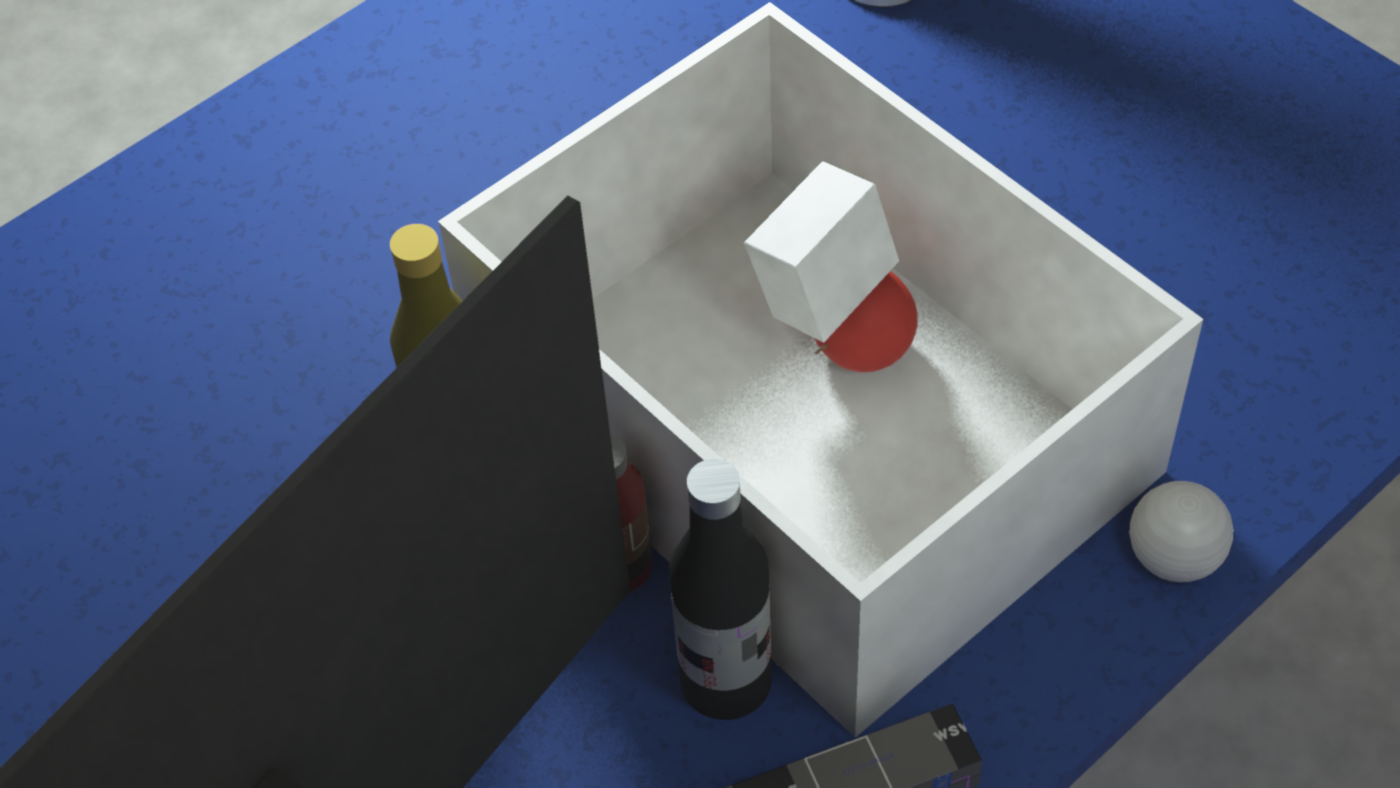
The z-distance from the camera to the box seen at x=822, y=251 is 1.40 m.
Given the ball seen at x=1181, y=531 and point x=1112, y=765, the farther one from the lens is point x=1112, y=765.
Out of point x=642, y=249 and the bottle seen at x=720, y=600, the one further from the camera is point x=642, y=249.
The camera sees point x=251, y=323 at a depth of 1.57 m.
The depth of point x=1149, y=386 is 1.33 m.
Of point x=160, y=91 and point x=984, y=589, the one in front from the camera's view is point x=984, y=589.
In this image, the depth of point x=302, y=386 is roughly 1.54 m.
